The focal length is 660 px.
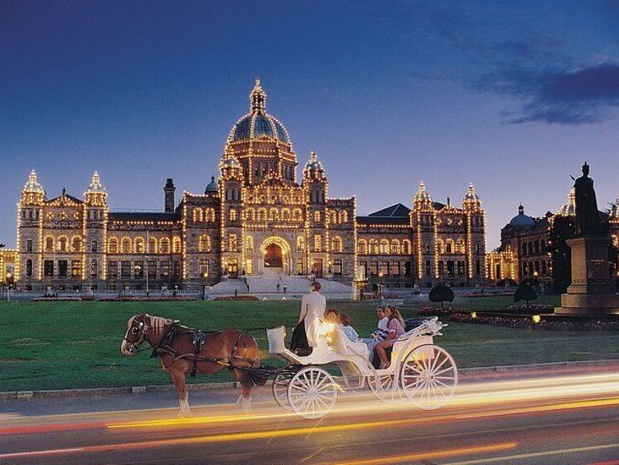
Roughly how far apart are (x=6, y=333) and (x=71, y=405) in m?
17.5

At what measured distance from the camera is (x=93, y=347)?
2326cm

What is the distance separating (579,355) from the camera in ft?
68.1

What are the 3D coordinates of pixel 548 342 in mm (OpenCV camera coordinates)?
(8941, 4121, 24861)

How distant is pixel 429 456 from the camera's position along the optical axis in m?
9.31

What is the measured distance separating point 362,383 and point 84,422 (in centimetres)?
510

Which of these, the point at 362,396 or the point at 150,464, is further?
the point at 362,396

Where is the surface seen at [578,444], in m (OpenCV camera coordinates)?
(3.99, 3.15, 9.87)

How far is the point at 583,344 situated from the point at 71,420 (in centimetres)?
1878

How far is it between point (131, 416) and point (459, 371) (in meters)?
8.93

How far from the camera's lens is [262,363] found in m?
19.5

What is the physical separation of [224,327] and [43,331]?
8368 mm

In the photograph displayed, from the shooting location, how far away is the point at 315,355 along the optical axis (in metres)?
12.2

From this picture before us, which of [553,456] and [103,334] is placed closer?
[553,456]

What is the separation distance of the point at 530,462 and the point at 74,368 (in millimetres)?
13156

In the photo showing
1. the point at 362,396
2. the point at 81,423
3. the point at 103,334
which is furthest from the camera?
the point at 103,334

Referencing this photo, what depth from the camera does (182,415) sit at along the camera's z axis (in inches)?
466

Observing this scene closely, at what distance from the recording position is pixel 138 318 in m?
12.0

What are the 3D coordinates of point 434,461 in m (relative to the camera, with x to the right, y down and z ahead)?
(1.70, 3.11, 9.04)

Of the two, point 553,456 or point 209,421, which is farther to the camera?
point 209,421

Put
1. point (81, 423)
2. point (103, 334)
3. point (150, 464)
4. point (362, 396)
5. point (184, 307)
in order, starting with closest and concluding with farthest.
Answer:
point (150, 464) < point (81, 423) < point (362, 396) < point (103, 334) < point (184, 307)

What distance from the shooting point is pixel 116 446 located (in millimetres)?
9916

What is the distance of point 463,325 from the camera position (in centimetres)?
3447
